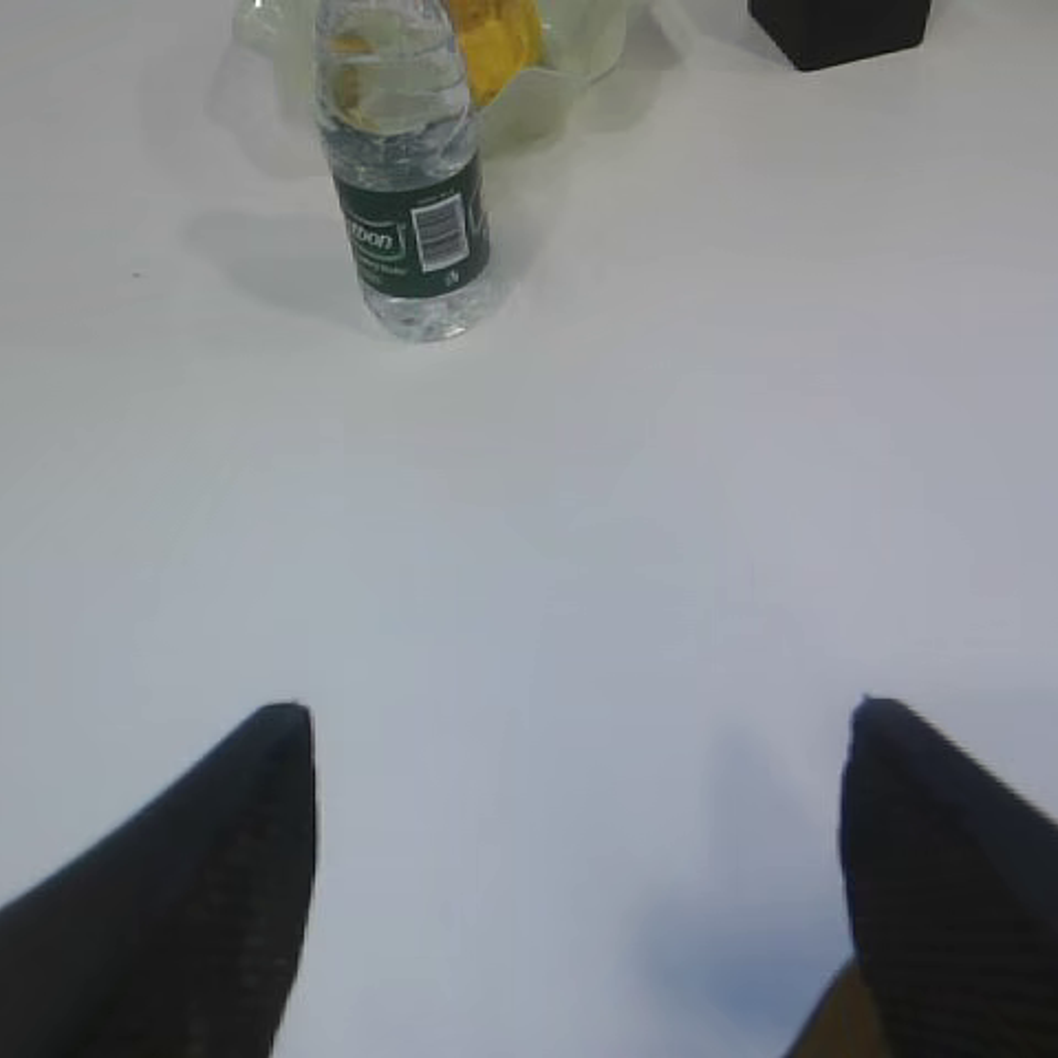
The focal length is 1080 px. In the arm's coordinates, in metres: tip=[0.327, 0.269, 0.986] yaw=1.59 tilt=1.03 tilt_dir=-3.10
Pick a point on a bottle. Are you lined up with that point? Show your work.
Bottle: pixel (395, 109)
Where the gripper would land, going straight down: below the picture
Error right in the picture ≈ -0.065 m
Error up in the picture ≈ 0.297 m
Picture right, in the arm's axes = (cos(yaw), sin(yaw)) = (cos(1.59), sin(1.59)) = (-0.019, 1.000)
Picture up, in the arm's axes = (-sin(yaw), cos(yaw)) = (-1.000, -0.019)
Move = error right × picture right + error up × picture up = -0.065 × (-0.019, 1.000) + 0.297 × (-1.000, -0.019) = (-0.296, -0.071) m
Goal = tip + move = (0.327, 0.269) + (-0.296, -0.071) = (0.031, 0.198) m
Length of the move = √((-0.296)² + (-0.071)²) = 0.304 m
Lined up (within 0.02 m)? 0.304 ≥ 0.02, so no
